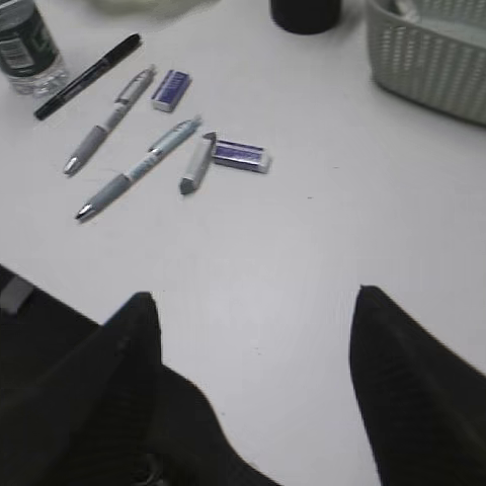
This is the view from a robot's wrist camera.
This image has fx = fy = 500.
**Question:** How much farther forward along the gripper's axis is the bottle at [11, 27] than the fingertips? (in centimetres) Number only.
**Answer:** 36.2

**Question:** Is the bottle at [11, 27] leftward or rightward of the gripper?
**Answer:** left

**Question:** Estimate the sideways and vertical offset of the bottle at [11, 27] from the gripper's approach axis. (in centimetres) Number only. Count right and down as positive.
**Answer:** (-20.2, -4.9)

